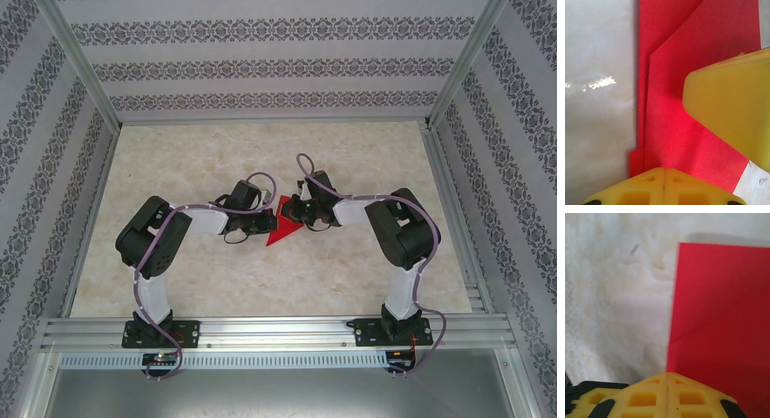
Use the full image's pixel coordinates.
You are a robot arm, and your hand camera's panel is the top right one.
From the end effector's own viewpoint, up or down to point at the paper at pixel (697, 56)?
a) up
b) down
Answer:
a
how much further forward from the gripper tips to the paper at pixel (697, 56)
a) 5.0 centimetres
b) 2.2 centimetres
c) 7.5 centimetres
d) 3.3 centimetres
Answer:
d
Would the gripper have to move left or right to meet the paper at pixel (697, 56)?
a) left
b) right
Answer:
b
